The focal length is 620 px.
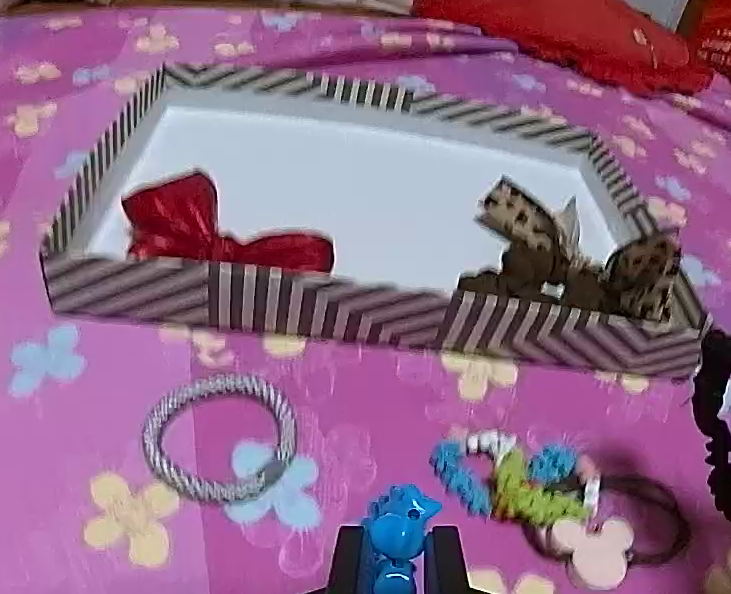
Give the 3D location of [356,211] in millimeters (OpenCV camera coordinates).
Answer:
(-5, -50, 358)

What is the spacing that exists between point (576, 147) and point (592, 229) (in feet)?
0.288

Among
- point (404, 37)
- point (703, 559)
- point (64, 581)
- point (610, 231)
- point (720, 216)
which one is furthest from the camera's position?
point (404, 37)

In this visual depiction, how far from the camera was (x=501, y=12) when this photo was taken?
748mm

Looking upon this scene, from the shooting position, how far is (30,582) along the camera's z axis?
168mm

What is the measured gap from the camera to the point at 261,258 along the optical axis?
0.287m

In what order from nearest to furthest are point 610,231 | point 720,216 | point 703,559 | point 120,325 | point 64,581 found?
point 64,581
point 703,559
point 120,325
point 610,231
point 720,216

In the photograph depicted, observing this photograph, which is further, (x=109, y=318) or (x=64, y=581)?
(x=109, y=318)

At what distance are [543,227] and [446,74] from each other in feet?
0.981

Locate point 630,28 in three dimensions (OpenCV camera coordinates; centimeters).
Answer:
(34.3, -37.2, 71.5)

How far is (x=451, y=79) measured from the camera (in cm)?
57.5

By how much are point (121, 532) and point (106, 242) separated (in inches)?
6.40

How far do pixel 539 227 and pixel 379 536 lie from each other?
26.8 centimetres

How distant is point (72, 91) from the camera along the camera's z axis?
44.2 cm

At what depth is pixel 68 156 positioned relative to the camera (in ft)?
1.182

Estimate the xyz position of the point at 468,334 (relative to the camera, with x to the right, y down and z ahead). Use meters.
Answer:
(0.046, 0.016, 0.272)

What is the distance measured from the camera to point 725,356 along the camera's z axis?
0.558 feet

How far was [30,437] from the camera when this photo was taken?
0.211 meters

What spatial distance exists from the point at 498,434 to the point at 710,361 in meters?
0.094

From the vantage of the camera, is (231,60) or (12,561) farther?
(231,60)

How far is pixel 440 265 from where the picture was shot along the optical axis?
0.334 meters

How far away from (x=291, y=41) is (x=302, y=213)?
0.931ft

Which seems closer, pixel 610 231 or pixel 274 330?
pixel 274 330
